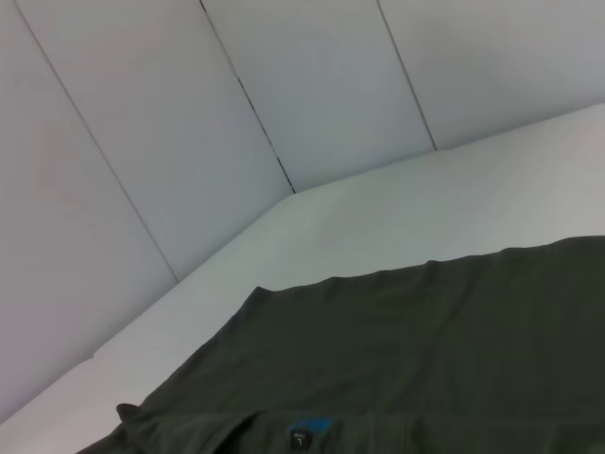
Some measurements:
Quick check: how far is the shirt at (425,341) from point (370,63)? 717 millimeters
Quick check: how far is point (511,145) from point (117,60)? 724 millimeters
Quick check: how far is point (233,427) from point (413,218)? 420 millimeters
